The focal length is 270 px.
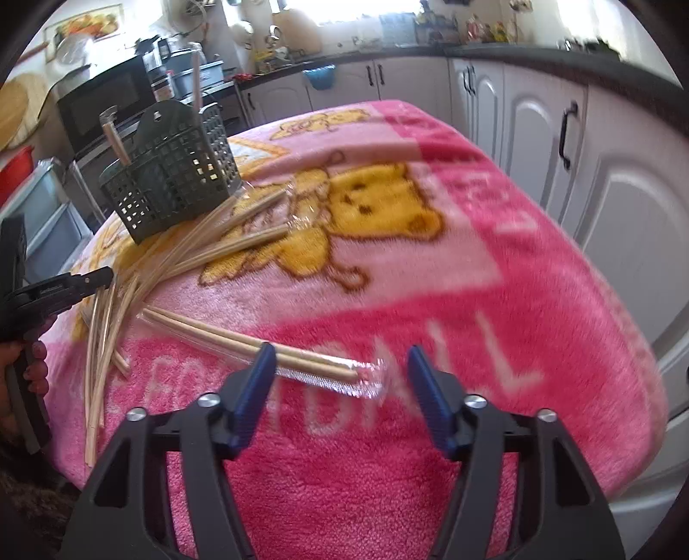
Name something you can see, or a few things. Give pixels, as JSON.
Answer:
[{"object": "pink blanket", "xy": [431, 452]}]

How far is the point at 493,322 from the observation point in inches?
5.03

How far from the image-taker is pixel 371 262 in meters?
0.175

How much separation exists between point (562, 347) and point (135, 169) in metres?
0.422

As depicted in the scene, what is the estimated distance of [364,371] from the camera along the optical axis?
0.409ft

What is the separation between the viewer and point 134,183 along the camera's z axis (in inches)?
9.13

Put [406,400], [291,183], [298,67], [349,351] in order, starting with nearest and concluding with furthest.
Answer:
[406,400] → [349,351] → [291,183] → [298,67]

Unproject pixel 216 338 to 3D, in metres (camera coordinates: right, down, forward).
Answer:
(-0.079, 0.034, 0.150)

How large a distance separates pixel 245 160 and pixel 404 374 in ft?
1.390

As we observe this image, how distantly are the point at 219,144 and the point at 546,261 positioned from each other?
0.343 metres

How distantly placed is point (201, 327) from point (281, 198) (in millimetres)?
159

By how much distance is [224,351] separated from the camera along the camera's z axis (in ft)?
0.479

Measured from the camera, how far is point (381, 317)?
0.477 feet

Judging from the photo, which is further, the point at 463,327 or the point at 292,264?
the point at 292,264

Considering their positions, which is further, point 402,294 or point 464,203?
point 464,203

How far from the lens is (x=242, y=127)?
138.6cm

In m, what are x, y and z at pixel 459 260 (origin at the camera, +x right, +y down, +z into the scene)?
(0.077, -0.015, 0.161)

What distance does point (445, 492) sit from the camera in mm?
78
